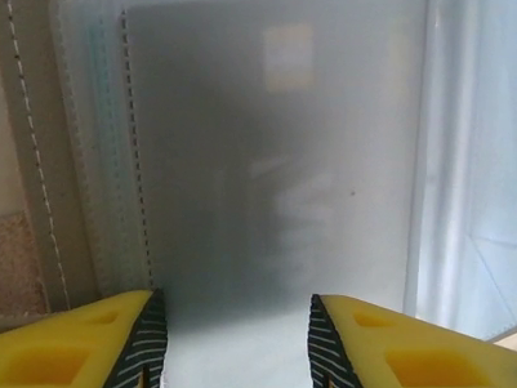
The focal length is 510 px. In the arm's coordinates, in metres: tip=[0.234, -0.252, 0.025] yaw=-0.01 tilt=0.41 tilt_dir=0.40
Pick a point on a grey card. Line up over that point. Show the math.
Grey card: at (273, 192)
Spot straight below the gripper: (230, 306)
Offset right in the picture: about 0.009 m
Offset up in the picture: about 0.022 m
Picture right, in the arm's axes = (cos(yaw), sin(yaw)) = (cos(-0.01), sin(-0.01)) = (1.000, -0.010)
Picture up, in the arm's axes = (-sin(yaw), cos(yaw)) = (0.010, 1.000)
Move = offset right * picture right + offset up * picture up = 0.009 * (1.000, -0.010) + 0.022 * (0.010, 1.000) = (0.009, 0.022) m
Target = tip + move = (0.234, -0.252) + (0.009, 0.022) = (0.243, -0.230) m
Distance to move = sqrt(0.009^2 + 0.022^2) = 0.024 m
Lined up before the move (within 0.02 m)? 0.024 >= 0.02, so no
